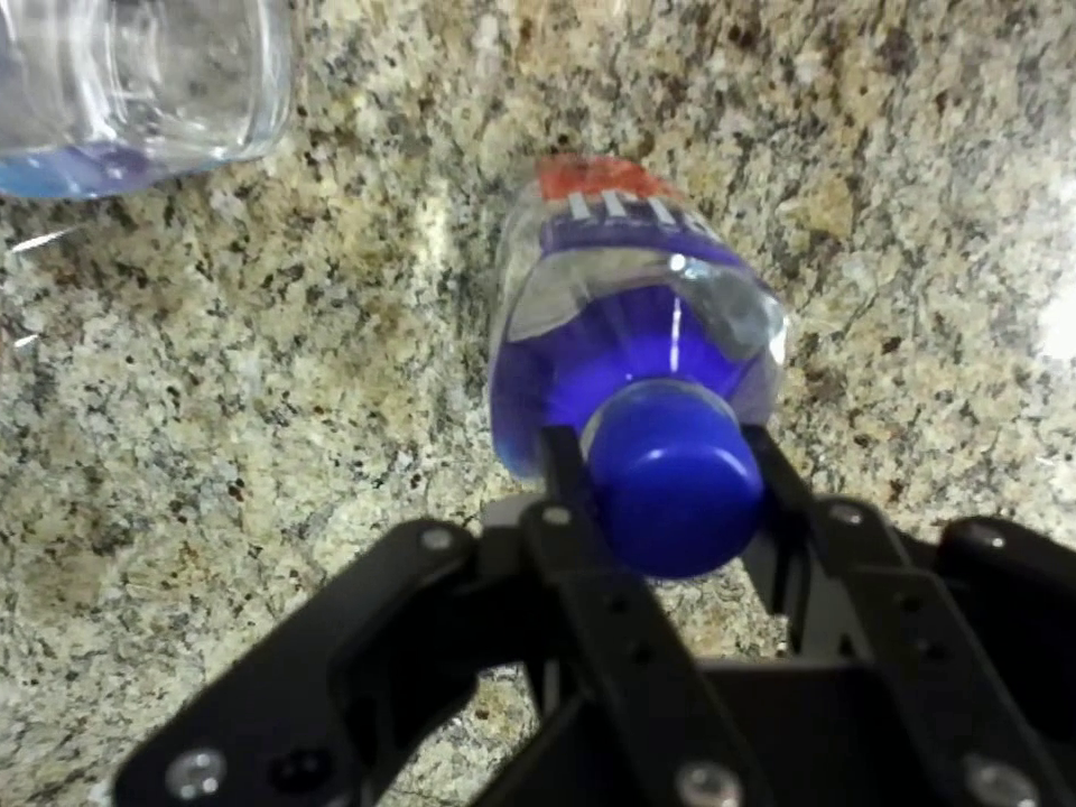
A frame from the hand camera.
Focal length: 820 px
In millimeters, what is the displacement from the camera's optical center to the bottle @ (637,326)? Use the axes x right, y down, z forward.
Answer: (25, -16, 164)
